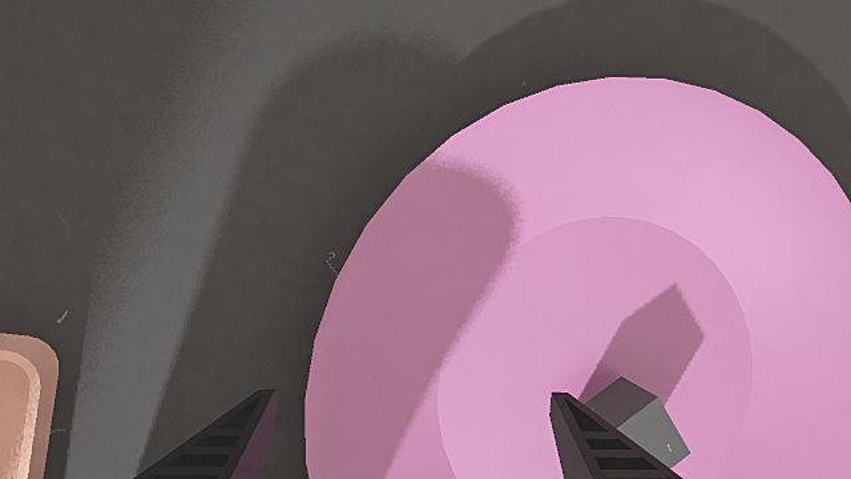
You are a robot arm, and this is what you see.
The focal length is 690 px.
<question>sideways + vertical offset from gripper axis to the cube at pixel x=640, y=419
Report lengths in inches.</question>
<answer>right 3 in / down 3 in</answer>
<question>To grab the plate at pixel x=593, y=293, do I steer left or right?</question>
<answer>right</answer>
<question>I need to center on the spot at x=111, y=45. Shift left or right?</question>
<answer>left</answer>
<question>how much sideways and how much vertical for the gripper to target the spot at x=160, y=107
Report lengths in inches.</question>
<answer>left 3 in / up 2 in</answer>
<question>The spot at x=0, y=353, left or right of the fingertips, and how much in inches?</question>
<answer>left 5 in</answer>
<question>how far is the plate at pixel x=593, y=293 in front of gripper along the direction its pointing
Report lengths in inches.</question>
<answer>5 in</answer>
